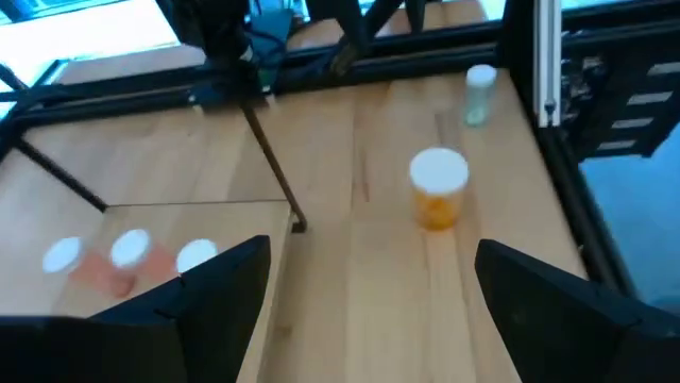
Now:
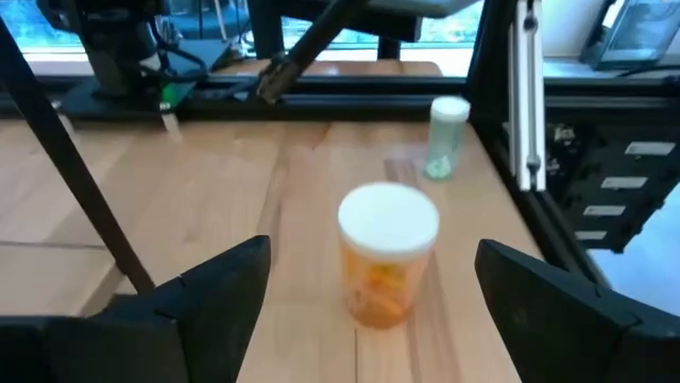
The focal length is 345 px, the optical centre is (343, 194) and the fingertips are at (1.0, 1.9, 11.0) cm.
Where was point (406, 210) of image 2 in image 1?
[449, 166]
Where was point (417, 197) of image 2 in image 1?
[455, 156]
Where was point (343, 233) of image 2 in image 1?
[412, 181]
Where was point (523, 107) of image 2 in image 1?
[543, 60]
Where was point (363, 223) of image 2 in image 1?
[425, 176]
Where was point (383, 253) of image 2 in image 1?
[436, 193]
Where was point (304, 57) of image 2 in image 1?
[364, 40]
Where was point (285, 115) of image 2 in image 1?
[354, 81]
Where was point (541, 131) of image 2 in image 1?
[557, 77]
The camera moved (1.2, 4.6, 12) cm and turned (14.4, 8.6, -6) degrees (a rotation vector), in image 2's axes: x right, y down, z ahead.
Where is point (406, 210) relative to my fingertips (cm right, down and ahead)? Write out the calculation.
Match in image 1: (449, 166)
Lens distortion: small
Without the rotation = (449, 166) rotated by (-14.4, -8.6, 6) degrees = (393, 261)
Disparity in y = 261 - 210 = 51 px
Pixels from centre = 261 - 194 = 67 px
Depth = (focal length × move down - pixels from centre × move ahead) / disparity = (345 × 4.6 - 67 × 12) / 51 = (1587 - 804) / 51 = 783 / 51 = 15.4 cm
Right of the camera = (x - centre x) × depth / focal length = (406 - 343) × 15.4 / 345 = 2.8 cm
Down from the camera = (y - centre y) × depth / focal length = (210 - 194) × 15.4 / 345 = 0.7 cm
From the fingertips = (right, down, depth) - fingertips = (2.8, 0.7, 15.4) - (1.0, 1.9, 11.0) = (1.8, -1.2, 4.4) cm
Would the fingertips close on that exact spot? no
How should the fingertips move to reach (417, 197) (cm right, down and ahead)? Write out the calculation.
Match in image 1: (455, 156)
Lens distortion: small
Without the rotation = (455, 156) rotated by (-14.4, -8.6, 6) degrees = (399, 252)
Disparity in y = 252 - 197 = 55 px
Pixels from centre = 252 - 194 = 58 px
Depth = (focal length × move down - pixels from centre × move ahead) / disparity = (345 × 4.6 - 58 × 12) / 55 = (1587 - 696) / 55 = 891 / 55 = 16.2 cm
Right of the camera = (x - centre x) × depth / focal length = (417 - 343) × 16.2 / 345 = 3.5 cm
Down from the camera = (y - centre y) × depth / focal length = (197 - 194) × 16.2 / 345 = 0.1 cm
From the fingertips = (right, down, depth) - fingertips = (3.5, 0.1, 16.2) - (1.0, 1.9, 11.0) = (2.5, -1.8, 5.2) cm
Would the fingertips close on that exact spot? no
